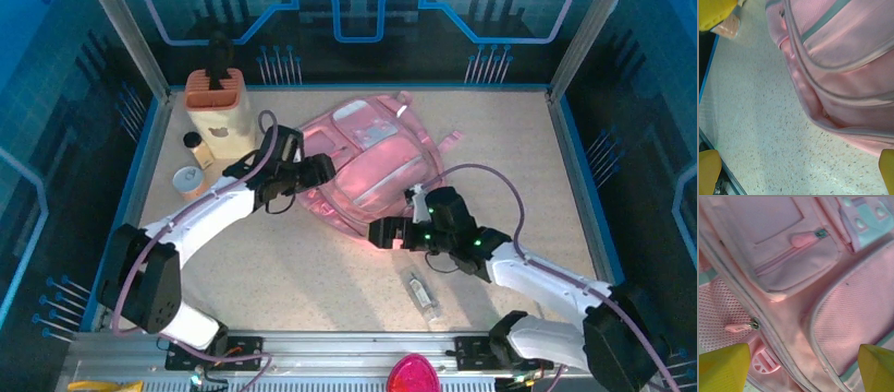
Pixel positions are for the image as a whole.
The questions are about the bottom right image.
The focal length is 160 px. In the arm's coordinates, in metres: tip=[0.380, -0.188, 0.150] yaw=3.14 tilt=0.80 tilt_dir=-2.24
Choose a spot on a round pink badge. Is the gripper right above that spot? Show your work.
Round pink badge: pixel (764, 364)
Spot straight below the gripper: (761, 335)
Gap right in the image ≈ 0.010 m
Gap up in the image ≈ -0.034 m
Image right, in the arm's axes = (cos(yaw), sin(yaw)) = (cos(3.14), sin(3.14)) = (-1.000, 0.002)
Image up, in the arm's axes = (-sin(yaw), cos(yaw)) = (-0.002, -1.000)
Move = gap right × image right + gap up × image up = 0.010 × (-1.000, 0.002) + (-0.034) × (-0.002, -1.000) = (-0.010, 0.034) m
Goal = tip + move = (0.380, -0.188) + (-0.010, 0.034) = (0.370, -0.154) m
Distance to move = √((-0.010)² + 0.034²) = 0.035 m
Lined up (within 0.02 m)? 0.035 ≥ 0.02, so no
